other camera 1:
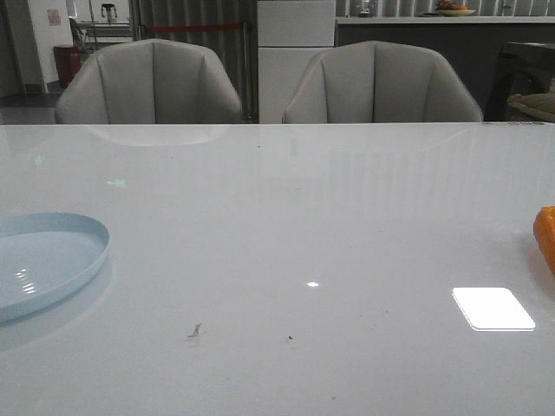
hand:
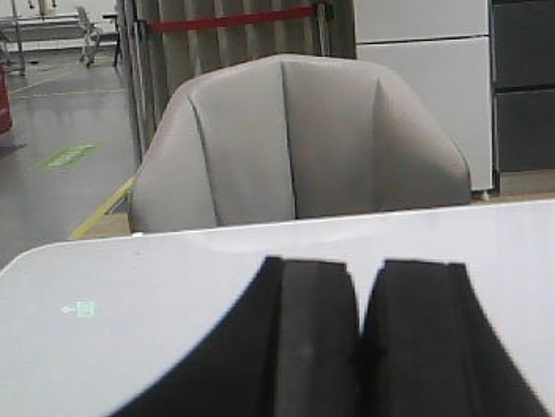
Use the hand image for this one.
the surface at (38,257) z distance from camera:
90.8 cm.
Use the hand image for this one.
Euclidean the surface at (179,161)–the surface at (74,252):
25.8 cm.
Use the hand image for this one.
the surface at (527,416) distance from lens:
8.3 cm.
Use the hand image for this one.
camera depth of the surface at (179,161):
112.8 cm.
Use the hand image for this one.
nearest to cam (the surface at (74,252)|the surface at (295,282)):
The surface at (295,282).
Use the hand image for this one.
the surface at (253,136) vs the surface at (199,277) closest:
The surface at (199,277).
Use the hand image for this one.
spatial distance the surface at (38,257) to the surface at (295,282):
84.2 cm.
